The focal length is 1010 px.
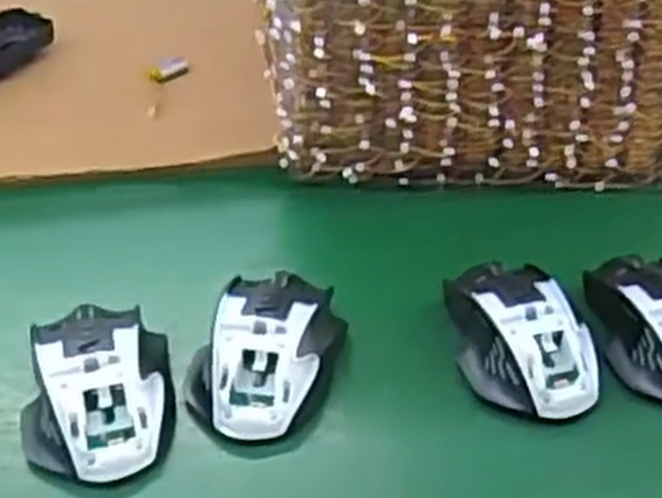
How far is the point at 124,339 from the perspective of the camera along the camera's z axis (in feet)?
1.787

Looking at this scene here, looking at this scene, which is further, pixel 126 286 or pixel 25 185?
pixel 25 185

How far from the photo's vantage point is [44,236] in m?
0.652

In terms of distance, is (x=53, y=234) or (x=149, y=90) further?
(x=149, y=90)

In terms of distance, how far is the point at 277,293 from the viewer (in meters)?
0.573

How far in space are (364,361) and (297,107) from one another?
0.647ft

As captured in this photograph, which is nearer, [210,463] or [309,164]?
[210,463]

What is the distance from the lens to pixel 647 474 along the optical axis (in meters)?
0.515

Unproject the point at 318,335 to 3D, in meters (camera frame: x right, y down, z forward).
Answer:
(-0.007, 0.047, 0.556)

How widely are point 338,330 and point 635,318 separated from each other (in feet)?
0.556

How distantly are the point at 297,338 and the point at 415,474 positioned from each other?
95 mm

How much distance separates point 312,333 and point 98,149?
0.296 metres

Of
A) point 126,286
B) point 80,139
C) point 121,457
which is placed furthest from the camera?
point 80,139

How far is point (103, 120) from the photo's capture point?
788 mm

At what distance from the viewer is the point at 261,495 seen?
0.520m

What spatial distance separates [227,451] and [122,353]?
0.245 feet

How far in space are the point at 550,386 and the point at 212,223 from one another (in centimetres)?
25.5

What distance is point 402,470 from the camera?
0.528 meters

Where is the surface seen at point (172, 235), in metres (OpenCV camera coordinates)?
(-0.102, -0.009, 0.665)

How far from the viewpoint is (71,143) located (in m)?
0.773

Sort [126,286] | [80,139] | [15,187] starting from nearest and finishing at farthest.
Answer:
[126,286] → [15,187] → [80,139]

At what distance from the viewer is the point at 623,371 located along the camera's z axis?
0.567 m

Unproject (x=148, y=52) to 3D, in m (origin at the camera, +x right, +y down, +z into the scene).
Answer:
(-0.148, -0.160, 0.827)
